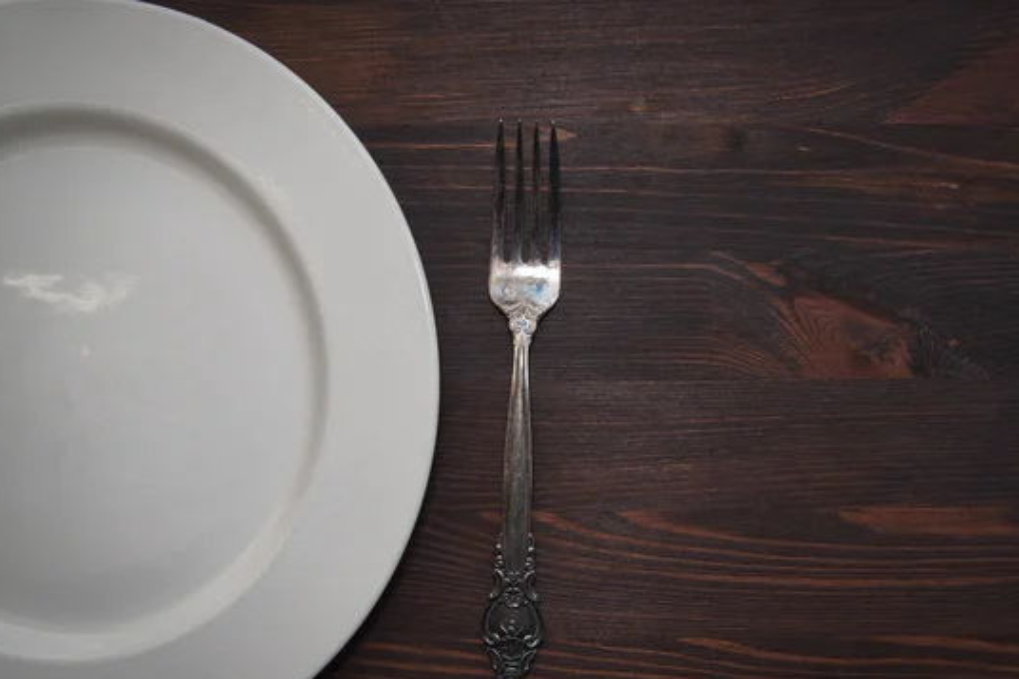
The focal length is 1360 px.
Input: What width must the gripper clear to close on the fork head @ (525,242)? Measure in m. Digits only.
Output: 0.023
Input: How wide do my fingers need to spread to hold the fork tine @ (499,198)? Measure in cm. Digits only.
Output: 0.3
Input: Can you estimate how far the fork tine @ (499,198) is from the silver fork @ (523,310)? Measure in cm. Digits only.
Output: 4.0
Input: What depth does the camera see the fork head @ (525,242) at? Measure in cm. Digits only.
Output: 46.9
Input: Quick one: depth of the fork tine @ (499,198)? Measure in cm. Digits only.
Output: 47.0
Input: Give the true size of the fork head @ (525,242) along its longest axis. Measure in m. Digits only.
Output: 0.072
